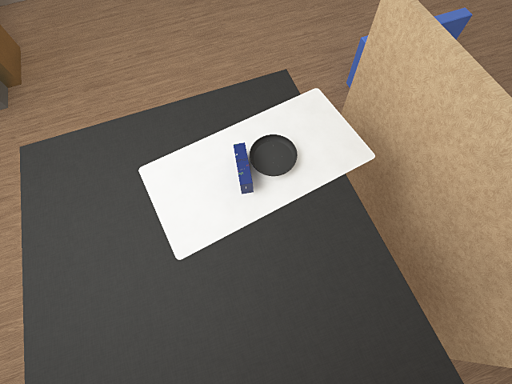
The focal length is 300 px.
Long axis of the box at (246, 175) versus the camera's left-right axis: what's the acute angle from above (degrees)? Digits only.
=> 80
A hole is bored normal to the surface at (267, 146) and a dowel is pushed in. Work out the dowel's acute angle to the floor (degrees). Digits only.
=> 89
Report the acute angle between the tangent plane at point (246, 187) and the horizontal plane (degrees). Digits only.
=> 89
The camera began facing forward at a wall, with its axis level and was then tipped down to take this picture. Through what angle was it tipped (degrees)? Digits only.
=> 65
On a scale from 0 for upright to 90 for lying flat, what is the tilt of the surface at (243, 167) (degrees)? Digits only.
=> 90
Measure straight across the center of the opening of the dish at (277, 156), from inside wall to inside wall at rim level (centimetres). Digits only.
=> 12
